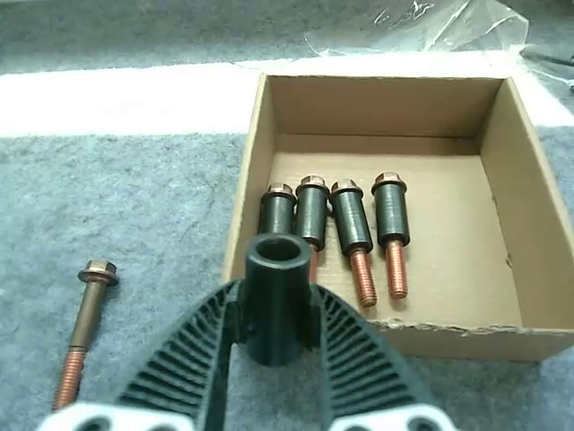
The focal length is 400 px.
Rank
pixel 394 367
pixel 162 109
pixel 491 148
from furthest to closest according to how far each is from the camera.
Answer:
pixel 162 109, pixel 491 148, pixel 394 367

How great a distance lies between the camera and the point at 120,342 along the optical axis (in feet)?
0.682

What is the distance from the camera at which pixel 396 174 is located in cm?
24.4

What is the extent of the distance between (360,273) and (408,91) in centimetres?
12.1

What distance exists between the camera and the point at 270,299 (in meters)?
0.108

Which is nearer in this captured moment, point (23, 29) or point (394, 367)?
point (394, 367)

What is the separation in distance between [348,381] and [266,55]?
1.029ft

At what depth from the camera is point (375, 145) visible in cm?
28.0

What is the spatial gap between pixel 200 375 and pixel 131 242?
0.174 m

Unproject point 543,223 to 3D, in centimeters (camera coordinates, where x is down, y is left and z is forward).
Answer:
(0.3, -11.9, 19.7)

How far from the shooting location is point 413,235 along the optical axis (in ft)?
0.781

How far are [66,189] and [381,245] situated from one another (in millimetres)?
204

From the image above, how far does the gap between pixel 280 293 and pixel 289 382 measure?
106mm

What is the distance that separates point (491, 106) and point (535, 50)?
0.129 metres

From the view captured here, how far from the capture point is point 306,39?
357 mm

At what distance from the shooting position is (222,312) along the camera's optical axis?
10.6 cm

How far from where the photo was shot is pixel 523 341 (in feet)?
0.557

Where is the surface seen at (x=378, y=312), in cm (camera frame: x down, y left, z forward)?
(5.1, -4.3, 21.2)

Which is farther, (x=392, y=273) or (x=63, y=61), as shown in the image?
(x=63, y=61)

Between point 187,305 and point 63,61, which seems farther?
point 63,61

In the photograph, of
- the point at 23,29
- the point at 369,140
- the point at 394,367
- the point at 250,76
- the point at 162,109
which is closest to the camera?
the point at 394,367

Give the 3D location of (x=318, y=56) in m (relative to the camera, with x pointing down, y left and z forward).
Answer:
(-0.135, -0.018, 0.343)

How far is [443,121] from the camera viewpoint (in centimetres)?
27.1
